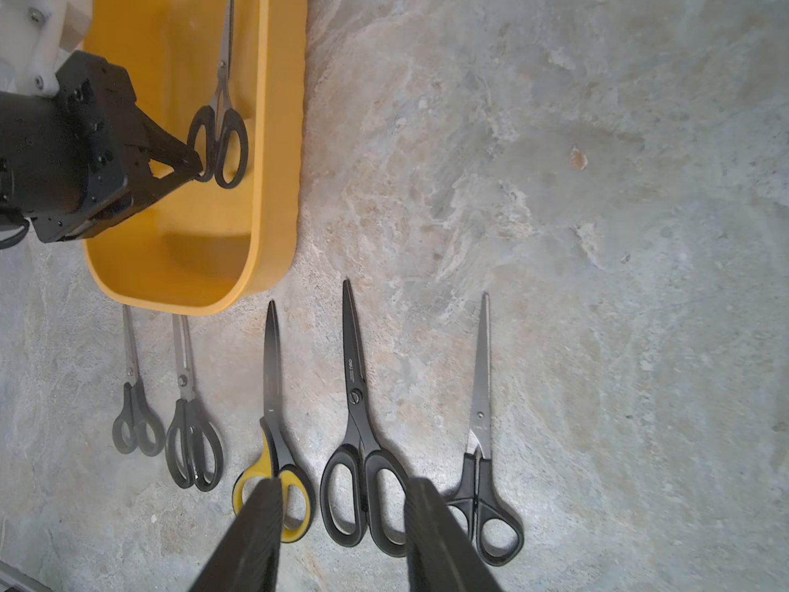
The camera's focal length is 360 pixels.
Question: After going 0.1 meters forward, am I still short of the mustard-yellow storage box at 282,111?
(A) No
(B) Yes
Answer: B

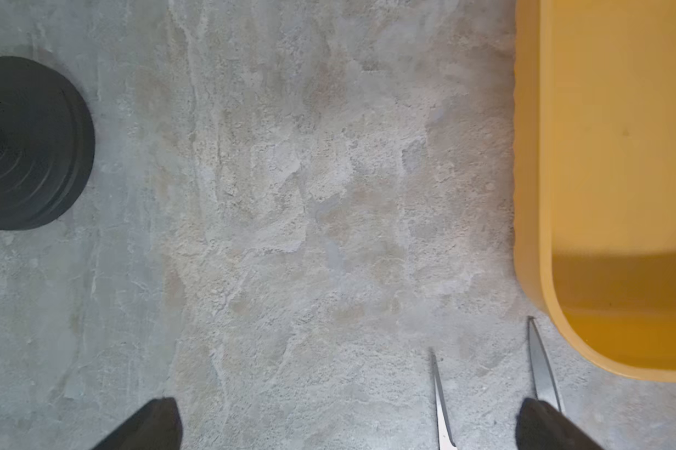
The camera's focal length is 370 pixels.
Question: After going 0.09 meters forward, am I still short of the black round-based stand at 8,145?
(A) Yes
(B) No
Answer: A

